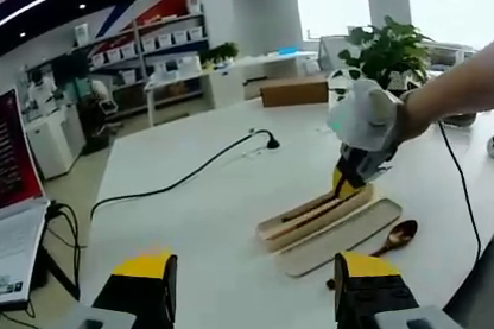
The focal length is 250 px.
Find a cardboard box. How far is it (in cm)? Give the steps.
Pixel: (287, 90)
Opposite edges: (260, 94), (328, 90)
Span in the image = √((328 - 260)² + (94 - 90)²) = 68 px
Actual span ≈ 30.3 cm
Distance from the camera = focal length · actual span / span in the image = 250 · 30.3 / 68 = 111.4 cm
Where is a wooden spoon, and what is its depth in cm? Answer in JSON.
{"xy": [404, 232], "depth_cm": 34.4}
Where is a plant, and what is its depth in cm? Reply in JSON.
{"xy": [390, 49], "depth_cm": 92.7}
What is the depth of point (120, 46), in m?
4.771
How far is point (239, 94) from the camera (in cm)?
324.7
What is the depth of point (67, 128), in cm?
311.9
